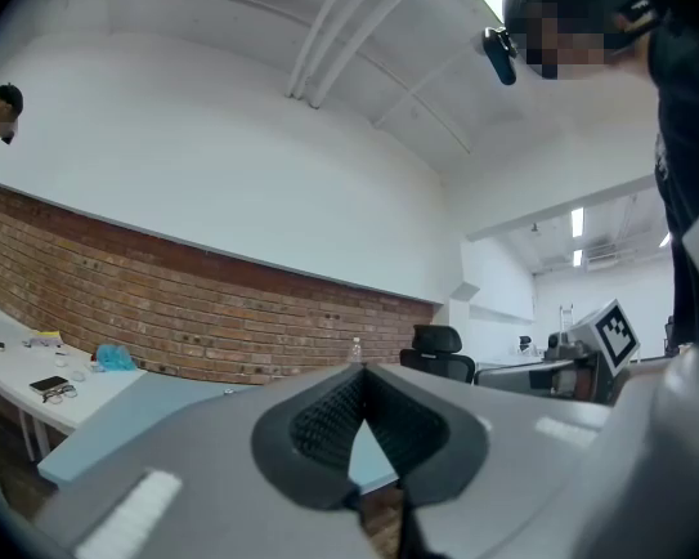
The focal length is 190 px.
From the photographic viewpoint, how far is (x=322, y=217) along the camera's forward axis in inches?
45.34

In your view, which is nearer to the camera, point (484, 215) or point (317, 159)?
point (317, 159)

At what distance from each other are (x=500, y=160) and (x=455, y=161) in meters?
0.561

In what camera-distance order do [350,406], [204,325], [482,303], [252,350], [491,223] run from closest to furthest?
1. [350,406]
2. [204,325]
3. [252,350]
4. [491,223]
5. [482,303]

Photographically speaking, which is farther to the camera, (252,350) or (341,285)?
(341,285)

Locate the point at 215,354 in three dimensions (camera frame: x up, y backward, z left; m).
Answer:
(-0.377, -0.857, 0.670)

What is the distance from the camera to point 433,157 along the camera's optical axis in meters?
1.910

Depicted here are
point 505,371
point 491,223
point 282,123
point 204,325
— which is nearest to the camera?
point 505,371

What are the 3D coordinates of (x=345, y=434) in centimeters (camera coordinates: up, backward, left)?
(-8.1, -8.8, 0.3)

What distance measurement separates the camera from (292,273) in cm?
114.0

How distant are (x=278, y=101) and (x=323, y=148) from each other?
519 millimetres

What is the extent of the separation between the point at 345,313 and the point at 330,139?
4.197 ft

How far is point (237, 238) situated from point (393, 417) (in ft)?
3.329

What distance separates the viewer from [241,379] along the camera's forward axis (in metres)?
0.899

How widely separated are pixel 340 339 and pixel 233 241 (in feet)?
2.747

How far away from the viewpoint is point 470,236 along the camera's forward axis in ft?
5.616

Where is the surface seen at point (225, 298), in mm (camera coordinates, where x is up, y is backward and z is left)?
(-99, -930, 636)

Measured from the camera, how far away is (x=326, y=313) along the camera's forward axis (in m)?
1.215

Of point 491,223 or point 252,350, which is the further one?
point 491,223

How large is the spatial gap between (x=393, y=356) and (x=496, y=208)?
1611 millimetres

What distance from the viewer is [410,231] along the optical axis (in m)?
1.571

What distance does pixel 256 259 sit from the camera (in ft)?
3.053

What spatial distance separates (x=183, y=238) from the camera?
0.747m
